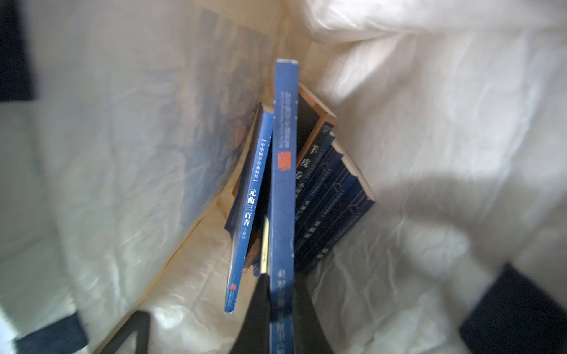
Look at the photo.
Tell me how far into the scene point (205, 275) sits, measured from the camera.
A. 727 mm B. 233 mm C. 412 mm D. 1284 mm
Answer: B
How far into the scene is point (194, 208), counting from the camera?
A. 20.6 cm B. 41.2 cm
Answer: A
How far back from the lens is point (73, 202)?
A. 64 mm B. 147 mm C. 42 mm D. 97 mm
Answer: D
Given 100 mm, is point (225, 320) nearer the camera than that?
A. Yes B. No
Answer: B
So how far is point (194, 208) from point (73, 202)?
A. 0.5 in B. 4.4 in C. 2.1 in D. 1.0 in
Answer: B
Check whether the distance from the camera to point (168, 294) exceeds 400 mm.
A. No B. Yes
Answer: A
